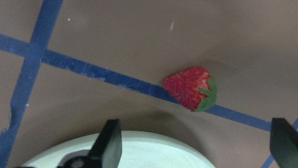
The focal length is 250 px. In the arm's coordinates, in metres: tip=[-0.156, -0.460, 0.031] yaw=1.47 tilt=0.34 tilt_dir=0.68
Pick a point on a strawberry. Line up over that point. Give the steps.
Strawberry: pixel (190, 88)
Going straight down, the gripper lands at: (190, 109)
Gap right in the image ≈ 0.002 m
Gap up in the image ≈ 0.014 m
Image right, in the arm's axes = (cos(yaw), sin(yaw)) = (cos(1.47), sin(1.47)) = (0.101, 0.995)
Image up, in the arm's axes = (-sin(yaw), cos(yaw)) = (-0.995, 0.101)
Move = gap right · image right + gap up · image up = 0.002 · (0.101, 0.995) + 0.014 · (-0.995, 0.101) = (-0.014, 0.003) m
Target = tip + move = (-0.156, -0.460) + (-0.014, 0.003) = (-0.170, -0.457) m
Distance to move = √((-0.014)² + 0.003²) = 0.014 m
Lined up to begin with (within 0.02 m)? 0.014 < 0.02, so yes
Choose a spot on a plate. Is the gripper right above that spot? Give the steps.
Plate: pixel (157, 162)
Going straight down, the gripper lands at: (190, 109)
Gap right in the image ≈ -0.023 m
Gap up in the image ≈ -0.063 m
Image right, in the arm's axes = (cos(yaw), sin(yaw)) = (cos(1.47), sin(1.47)) = (0.101, 0.995)
Image up, in the arm's axes = (-sin(yaw), cos(yaw)) = (-0.995, 0.101)
Move = gap right · image right + gap up · image up = -0.023 · (0.101, 0.995) + (-0.063) · (-0.995, 0.101) = (0.060, -0.029) m
Target = tip + move = (-0.156, -0.460) + (0.060, -0.029) = (-0.096, -0.489) m
Distance to move = √(0.060² + (-0.029)²) = 0.067 m
Lined up (within 0.02 m)? 0.067 ≥ 0.02, so no
